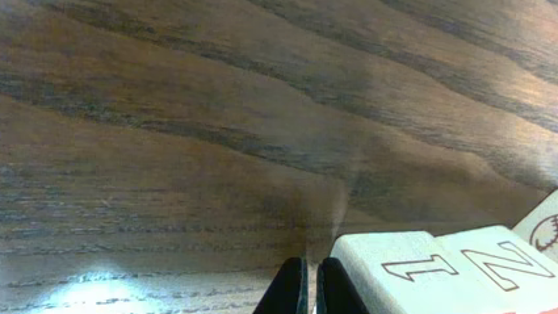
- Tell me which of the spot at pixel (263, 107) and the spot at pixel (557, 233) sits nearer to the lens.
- the spot at pixel (263, 107)
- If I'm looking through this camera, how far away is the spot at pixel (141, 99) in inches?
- 2.8 inches
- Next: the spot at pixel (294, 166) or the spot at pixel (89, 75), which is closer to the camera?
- the spot at pixel (89, 75)
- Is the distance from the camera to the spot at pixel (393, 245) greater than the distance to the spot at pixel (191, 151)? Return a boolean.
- true
